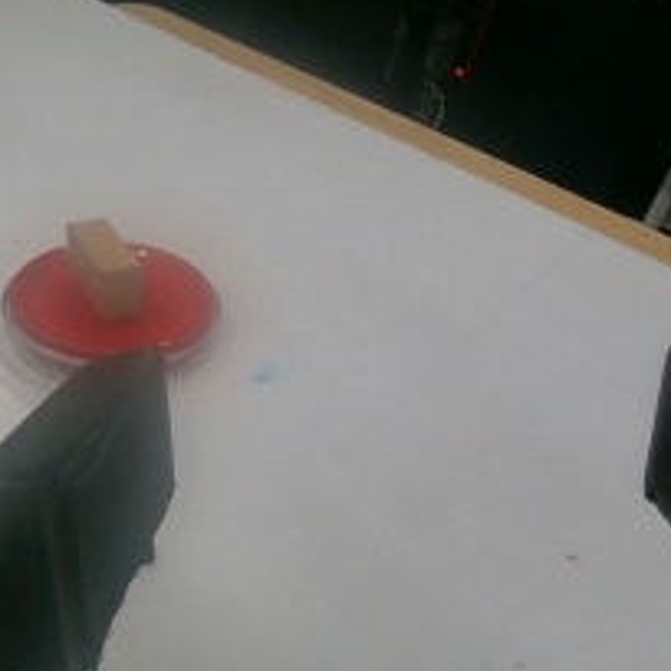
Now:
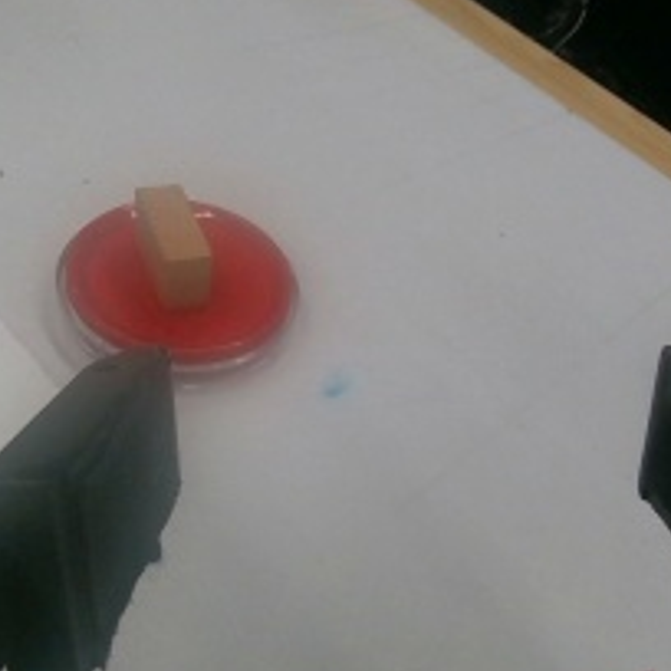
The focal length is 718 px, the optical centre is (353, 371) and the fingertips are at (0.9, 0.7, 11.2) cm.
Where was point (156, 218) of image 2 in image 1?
[88, 242]
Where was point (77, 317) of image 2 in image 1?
[27, 339]
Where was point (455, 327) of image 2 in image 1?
[360, 321]
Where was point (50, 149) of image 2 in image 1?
out of view
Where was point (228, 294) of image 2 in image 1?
[159, 305]
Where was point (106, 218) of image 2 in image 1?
[42, 259]
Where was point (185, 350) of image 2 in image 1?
[129, 350]
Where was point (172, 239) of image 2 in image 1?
[105, 256]
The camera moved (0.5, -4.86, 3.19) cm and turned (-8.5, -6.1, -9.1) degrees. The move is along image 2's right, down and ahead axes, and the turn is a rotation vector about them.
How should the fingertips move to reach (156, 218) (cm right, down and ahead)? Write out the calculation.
In image 1: (88, 242)
Lens distortion: small
Corrected for the turn = (88, 242) rotated by (8.5, 6.1, 9.1) degrees = (195, 99)
Shift in y = 99 - 218 = -119 px
Pixels from centre = 99 - 371 = -272 px
Depth = (focal length * move down - pixels from centre * move ahead) / shift = (718 * (-4.86) - (-272) * 3.19) / (-119) = (-3489.48 - (-867.68)) / (-119) = -2621.8 / (-119) = 22.0 cm
Right of the camera = (x - centre x) * depth / focal length = (156 - 353) * 22.0 / 718 = -6.0 cm
Down from the camera = (y - centre y) * depth / focal length = (218 - 371) * 22.0 / 718 = -4.7 cm
From the fingertips = (right, down, depth) - fingertips = (-6.0, -4.7, 22.0) - (0.9, 0.7, 11.2) = (-6.9, -5.4, 10.8) cm
Between the fingers? no
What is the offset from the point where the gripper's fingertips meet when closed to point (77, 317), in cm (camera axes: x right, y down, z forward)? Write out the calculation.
In image 1: (27, 339)
Lens distortion: small
Corrected for the turn = (27, 339) rotated by (8.5, 6.1, 9.1) degrees = (126, 190)
Shift in y = 190 - 317 = -127 px
Pixels from centre = 190 - 371 = -181 px
Depth = (focal length * move down - pixels from centre * move ahead) / shift = (718 * (-4.86) - (-181) * 3.19) / (-127) = (-3489.48 - (-577.39)) / (-127) = -2912.09 / (-127) = 22.9 cm
Right of the camera = (x - centre x) * depth / focal length = (77 - 353) * 22.9 / 718 = -8.8 cm
Down from the camera = (y - centre y) * depth / focal length = (317 - 371) * 22.9 / 718 = -1.7 cm
From the fingertips = (right, down, depth) - fingertips = (-8.8, -1.7, 22.9) - (0.9, 0.7, 11.2) = (-9.7, -2.4, 11.7) cm
Between the fingers? no
